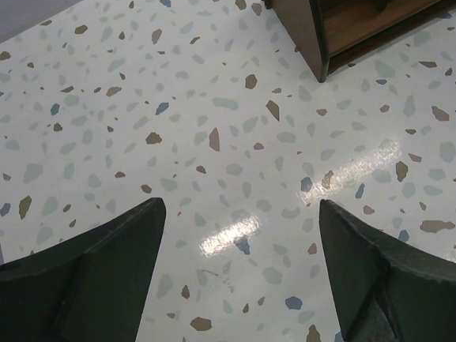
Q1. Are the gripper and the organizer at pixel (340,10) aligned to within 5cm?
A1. No

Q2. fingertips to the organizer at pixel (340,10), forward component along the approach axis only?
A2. 238mm

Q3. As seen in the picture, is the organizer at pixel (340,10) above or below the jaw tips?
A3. Above

